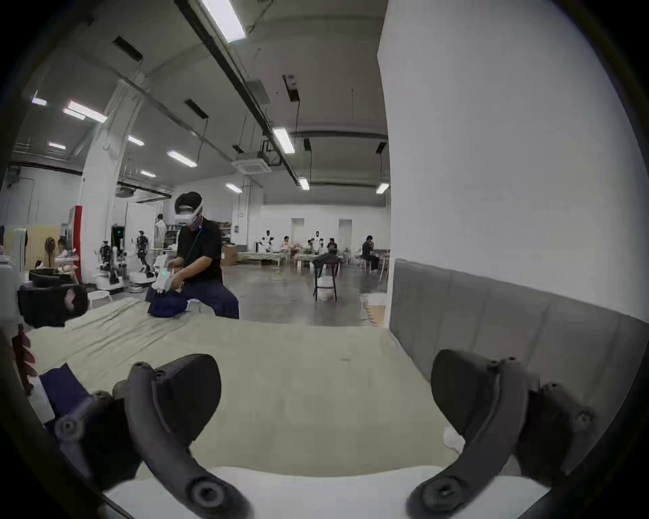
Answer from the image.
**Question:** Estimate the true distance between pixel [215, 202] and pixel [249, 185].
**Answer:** About 2027mm.

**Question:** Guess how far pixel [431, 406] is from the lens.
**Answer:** About 393mm.

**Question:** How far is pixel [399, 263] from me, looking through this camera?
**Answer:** About 893mm.

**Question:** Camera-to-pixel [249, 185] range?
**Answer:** About 8456mm.

